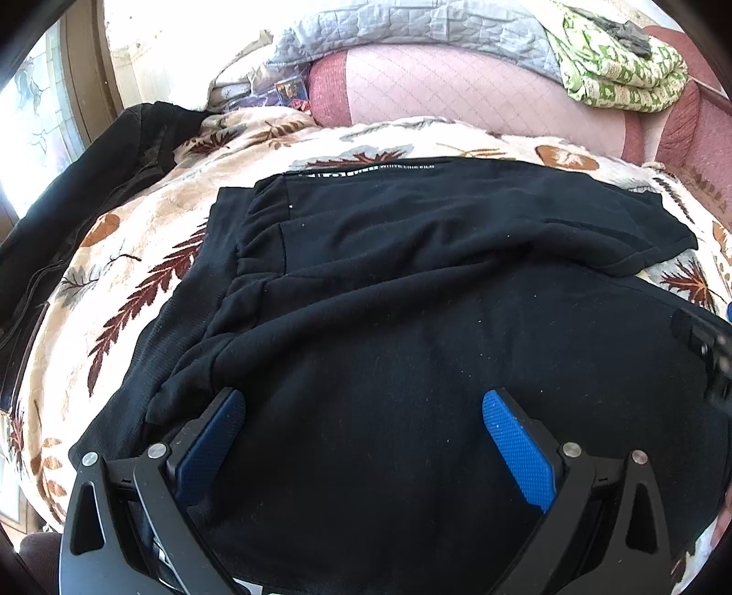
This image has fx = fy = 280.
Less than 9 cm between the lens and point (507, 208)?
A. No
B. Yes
A

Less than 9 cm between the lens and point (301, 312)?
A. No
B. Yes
A

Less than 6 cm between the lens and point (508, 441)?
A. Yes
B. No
B

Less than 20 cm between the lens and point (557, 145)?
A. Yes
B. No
B

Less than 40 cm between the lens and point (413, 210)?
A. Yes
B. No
A

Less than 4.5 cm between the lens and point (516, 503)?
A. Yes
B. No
B

